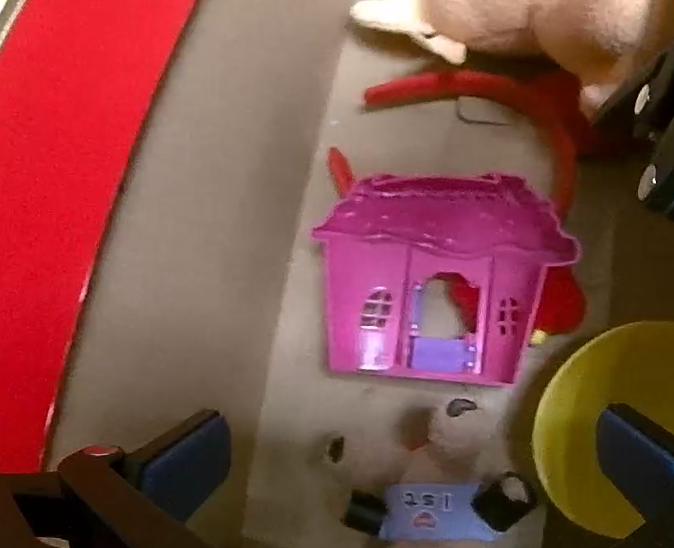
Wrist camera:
Input: Pick the farther one: the surface at (x=52, y=241) or the surface at (x=374, y=283).
a: the surface at (x=374, y=283)
b: the surface at (x=52, y=241)
Output: a: the surface at (x=374, y=283)
Input: How much is the distance from the surface at (x=328, y=412) to the surface at (x=52, y=241)?
a: 317 millimetres
b: 519 millimetres
c: 194 millimetres
Output: c: 194 millimetres
Input: From this vantage point, how far off is the surface at (x=328, y=412)?
a: 653 millimetres
b: 338 millimetres
Output: b: 338 millimetres
Input: How far is the surface at (x=173, y=379) located from the surface at (x=35, y=94)?
a: 141 millimetres
b: 247 millimetres
Output: a: 141 millimetres
Input: How far does the surface at (x=506, y=314) lie from the point of view of this shot?
a: 1618 millimetres
b: 919 millimetres
c: 296 millimetres
d: 522 millimetres
Output: c: 296 millimetres
Input: How far does the surface at (x=35, y=94) lie from the point of view of this shot?
a: 84 millimetres
b: 179 millimetres
c: 57 millimetres
d: 122 millimetres
Output: b: 179 millimetres
Input: The surface at (x=431, y=482) is how far from the camera?
a: 265 millimetres
b: 94 millimetres
c: 158 millimetres
Output: a: 265 millimetres
